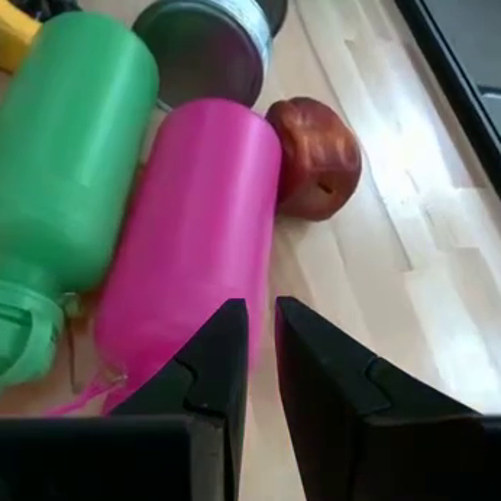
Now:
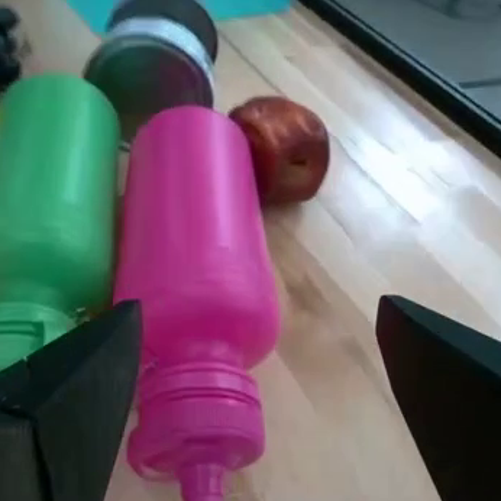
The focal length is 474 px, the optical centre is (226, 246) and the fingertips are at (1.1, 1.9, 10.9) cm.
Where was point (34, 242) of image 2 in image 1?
[40, 220]
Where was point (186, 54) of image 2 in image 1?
[247, 34]
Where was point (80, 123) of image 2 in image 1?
[115, 88]
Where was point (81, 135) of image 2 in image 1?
[114, 103]
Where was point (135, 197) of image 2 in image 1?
[153, 189]
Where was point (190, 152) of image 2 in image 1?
[221, 160]
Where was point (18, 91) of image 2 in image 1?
[62, 26]
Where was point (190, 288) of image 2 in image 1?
[181, 308]
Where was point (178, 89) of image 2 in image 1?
[229, 61]
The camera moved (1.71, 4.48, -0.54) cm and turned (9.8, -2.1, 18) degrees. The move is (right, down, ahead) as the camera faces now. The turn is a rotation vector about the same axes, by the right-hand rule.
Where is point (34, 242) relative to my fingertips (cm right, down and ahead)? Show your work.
Match in image 1: (40, 220)
Lens distortion: small
With the camera's turn undone = (40, 220) rotated by (-9.8, 2.1, -18) degrees = (71, 356)
Parallax in y = 356 - 242 = 114 px
Pixels from centre = 356 - 246 = 110 px
Depth = (focal length * move down - pixels from centre * move ahead) / parallax = (474 * 4.48 - 110 * (-0.54)) / 114 = (2123.52 - (-59.4)) / 114 = 2182.92 / 114 = 19.1 cm
Right of the camera = (x - centre x) * depth / focal length = (34 - 226) * 19.1 / 474 = -7.7 cm
Down from the camera = (y - centre y) * depth / focal length = (242 - 246) * 19.1 / 474 = -0.2 cm
From the fingertips = (right, down, depth) - fingertips = (-7.7, -0.2, 19.1) - (1.1, 1.9, 10.9) = (-8.8, -2.1, 8.2) cm
Between the fingers? no
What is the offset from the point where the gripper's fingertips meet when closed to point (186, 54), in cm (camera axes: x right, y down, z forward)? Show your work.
Match in image 1: (247, 34)
Lens distortion: small
With the camera's turn undone = (247, 34) rotated by (-9.8, 2.1, -18) degrees = (212, 125)
Parallax in y = 125 - 54 = 71 px
Pixels from centre = 125 - 246 = -121 px
Depth = (focal length * move down - pixels from centre * move ahead) / parallax = (474 * 4.48 - (-121) * (-0.54)) / 71 = (2123.52 - 65.34) / 71 = 2058.18 / 71 = 29.0 cm
Right of the camera = (x - centre x) * depth / focal length = (186 - 226) * 29.0 / 474 = -2.4 cm
Down from the camera = (y - centre y) * depth / focal length = (54 - 246) * 29.0 / 474 = -11.7 cm
From the fingertips = (right, down, depth) - fingertips = (-2.4, -11.7, 29.0) - (1.1, 1.9, 10.9) = (-3.5, -13.6, 18.1) cm
Between the fingers? no
